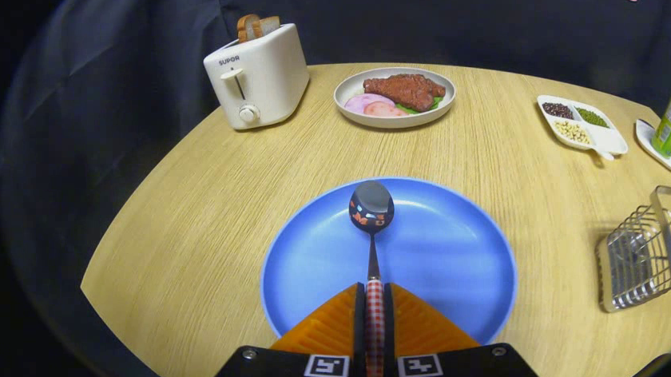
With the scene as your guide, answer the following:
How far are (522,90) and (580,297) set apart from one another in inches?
18.05

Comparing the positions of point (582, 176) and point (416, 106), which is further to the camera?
point (416, 106)

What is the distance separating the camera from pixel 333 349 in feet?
0.27

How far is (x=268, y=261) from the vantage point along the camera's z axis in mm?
211

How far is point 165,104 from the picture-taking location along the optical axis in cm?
75.0

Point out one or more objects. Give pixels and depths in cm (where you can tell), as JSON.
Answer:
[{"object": "blue plate", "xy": [448, 258], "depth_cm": 20.1}, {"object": "cream-white two-slot toaster", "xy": [258, 79], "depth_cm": 35.1}, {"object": "wire cutlery holder", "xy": [644, 250]}, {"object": "spoon", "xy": [371, 208], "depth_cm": 19.7}]

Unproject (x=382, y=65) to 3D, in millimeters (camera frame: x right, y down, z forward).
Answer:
(106, -351, 574)

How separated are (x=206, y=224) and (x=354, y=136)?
0.24 m

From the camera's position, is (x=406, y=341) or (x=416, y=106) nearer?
(x=406, y=341)

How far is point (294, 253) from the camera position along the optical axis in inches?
9.16

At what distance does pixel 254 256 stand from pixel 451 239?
0.19 meters

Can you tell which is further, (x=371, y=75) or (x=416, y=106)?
(x=371, y=75)

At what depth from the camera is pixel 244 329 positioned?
19.5 cm

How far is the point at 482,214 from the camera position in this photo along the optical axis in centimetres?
19.9

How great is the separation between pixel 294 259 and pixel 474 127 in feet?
1.03

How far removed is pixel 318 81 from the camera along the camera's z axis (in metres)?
0.55

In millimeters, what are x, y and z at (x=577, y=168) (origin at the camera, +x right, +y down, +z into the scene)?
(313, -27, 233)

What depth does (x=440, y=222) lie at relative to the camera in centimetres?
22.7
